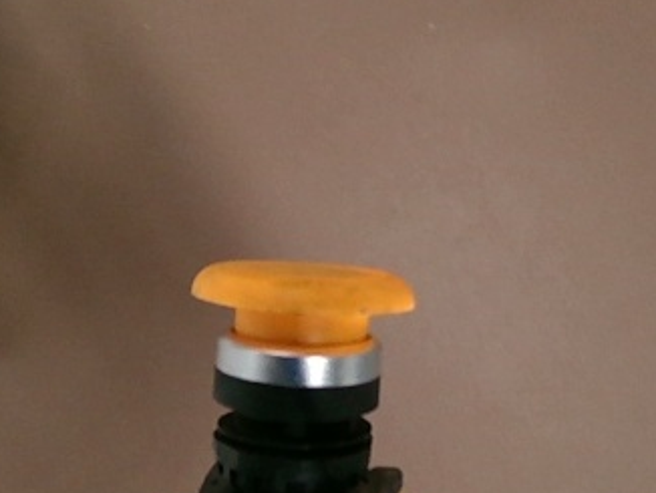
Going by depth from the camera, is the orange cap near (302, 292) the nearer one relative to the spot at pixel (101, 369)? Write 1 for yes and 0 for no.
1
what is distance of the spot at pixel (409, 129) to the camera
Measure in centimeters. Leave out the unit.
46.3
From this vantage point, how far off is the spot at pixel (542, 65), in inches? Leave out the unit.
18.1
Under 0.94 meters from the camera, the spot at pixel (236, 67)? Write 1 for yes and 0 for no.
1
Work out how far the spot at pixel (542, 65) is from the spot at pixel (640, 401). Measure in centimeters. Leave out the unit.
21.3
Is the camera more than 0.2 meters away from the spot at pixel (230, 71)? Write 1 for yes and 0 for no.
1
